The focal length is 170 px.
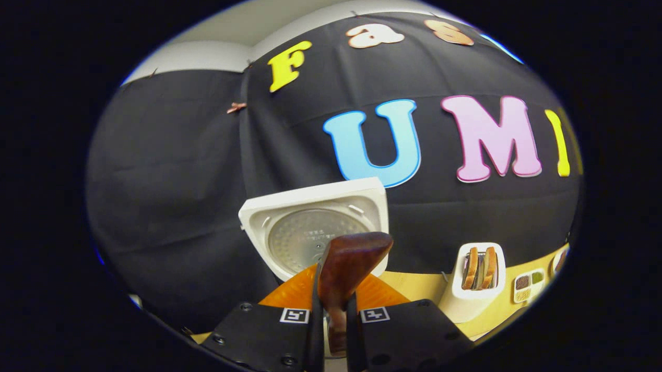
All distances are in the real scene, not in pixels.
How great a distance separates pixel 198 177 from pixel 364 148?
0.75 metres

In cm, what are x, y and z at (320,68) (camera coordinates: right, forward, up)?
(-4.4, 52.1, 54.1)

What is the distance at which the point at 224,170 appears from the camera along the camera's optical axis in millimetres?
641

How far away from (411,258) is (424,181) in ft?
1.05

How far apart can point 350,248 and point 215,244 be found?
882mm

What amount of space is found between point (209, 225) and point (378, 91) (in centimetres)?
98.5

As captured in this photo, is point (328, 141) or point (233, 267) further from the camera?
point (233, 267)

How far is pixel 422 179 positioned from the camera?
466mm

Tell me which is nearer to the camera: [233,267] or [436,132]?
[436,132]

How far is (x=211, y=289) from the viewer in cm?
56.5

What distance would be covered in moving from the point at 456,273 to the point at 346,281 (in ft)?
1.16

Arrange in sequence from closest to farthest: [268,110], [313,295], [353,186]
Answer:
[313,295]
[353,186]
[268,110]

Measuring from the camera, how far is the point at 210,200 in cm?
64.4

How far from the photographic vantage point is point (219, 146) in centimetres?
61.8

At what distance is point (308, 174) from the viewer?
0.62 m

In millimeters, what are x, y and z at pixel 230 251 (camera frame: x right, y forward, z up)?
(-487, 648, -357)

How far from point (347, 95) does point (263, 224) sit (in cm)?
52.1

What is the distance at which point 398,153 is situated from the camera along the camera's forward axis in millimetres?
482

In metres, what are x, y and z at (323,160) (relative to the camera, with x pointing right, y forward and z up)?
(-0.025, 0.596, 0.102)

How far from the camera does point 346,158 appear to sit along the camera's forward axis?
553mm

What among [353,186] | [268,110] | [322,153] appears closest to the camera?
[353,186]

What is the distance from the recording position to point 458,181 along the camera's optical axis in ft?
1.33

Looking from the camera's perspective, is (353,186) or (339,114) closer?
(353,186)
